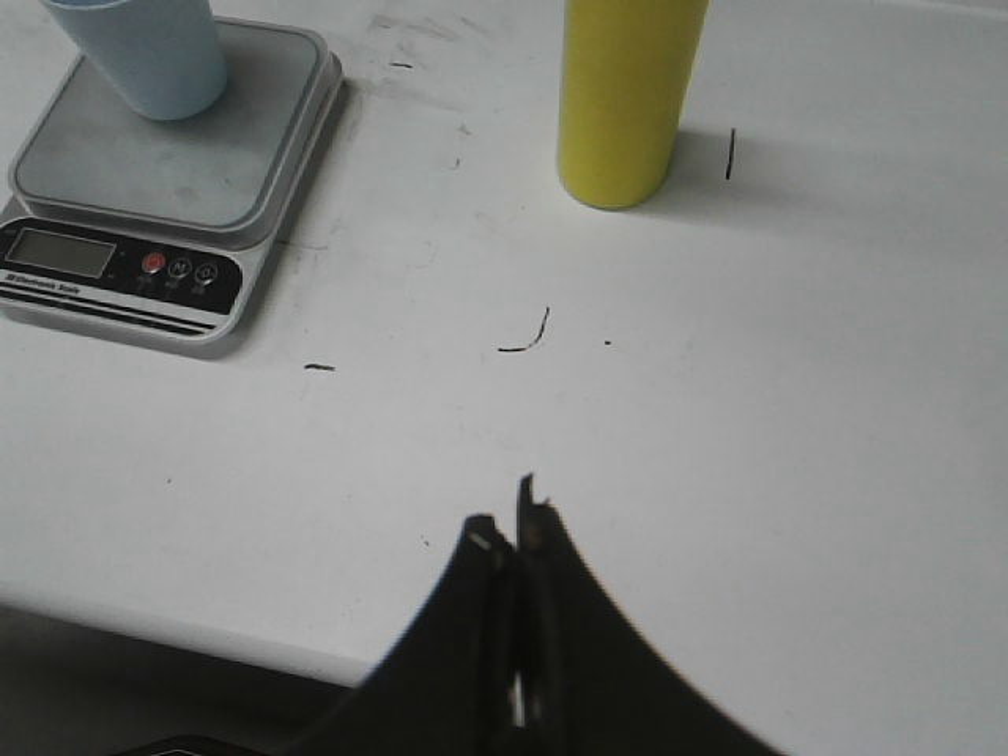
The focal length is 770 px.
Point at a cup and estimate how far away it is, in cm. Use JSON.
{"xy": [632, 48], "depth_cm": 30.8}
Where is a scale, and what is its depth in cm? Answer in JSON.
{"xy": [142, 224], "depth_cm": 40.5}
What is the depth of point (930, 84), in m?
0.473
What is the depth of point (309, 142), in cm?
43.8
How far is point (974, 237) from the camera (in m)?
0.423
